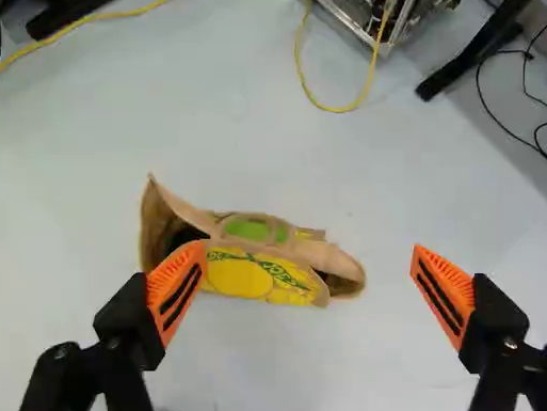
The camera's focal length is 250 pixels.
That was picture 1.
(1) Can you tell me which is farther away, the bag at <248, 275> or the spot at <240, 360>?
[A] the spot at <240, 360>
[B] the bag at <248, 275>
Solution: [A] the spot at <240, 360>
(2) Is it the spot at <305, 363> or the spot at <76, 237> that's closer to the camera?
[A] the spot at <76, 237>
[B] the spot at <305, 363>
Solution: [B] the spot at <305, 363>
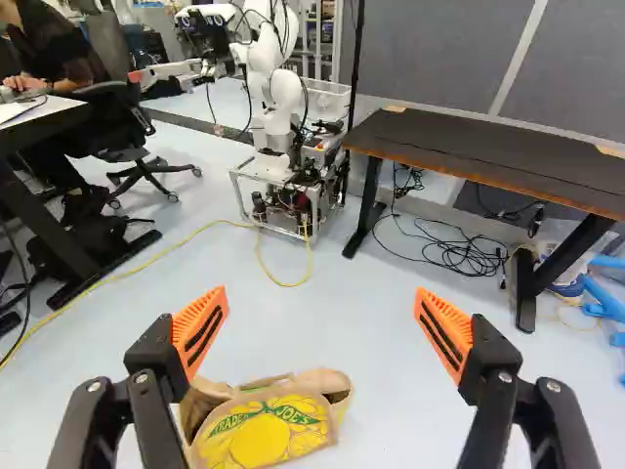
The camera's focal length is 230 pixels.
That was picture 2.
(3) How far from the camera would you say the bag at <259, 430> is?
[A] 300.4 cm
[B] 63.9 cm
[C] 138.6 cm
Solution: [B] 63.9 cm
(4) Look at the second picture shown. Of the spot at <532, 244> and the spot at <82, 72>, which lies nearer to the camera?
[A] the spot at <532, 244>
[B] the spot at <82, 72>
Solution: [B] the spot at <82, 72>
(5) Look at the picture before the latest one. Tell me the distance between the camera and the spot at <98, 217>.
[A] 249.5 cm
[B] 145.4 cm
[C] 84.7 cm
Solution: [C] 84.7 cm
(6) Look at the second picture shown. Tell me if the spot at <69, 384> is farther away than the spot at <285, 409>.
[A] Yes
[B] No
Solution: [A] Yes
